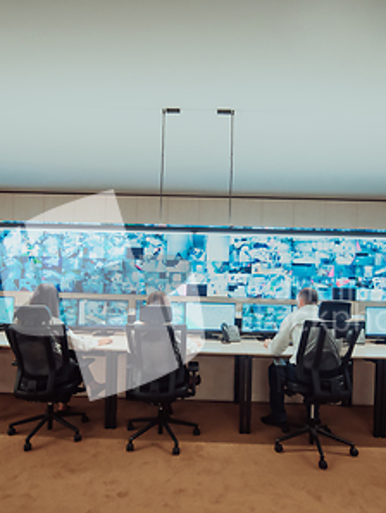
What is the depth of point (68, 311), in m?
4.035
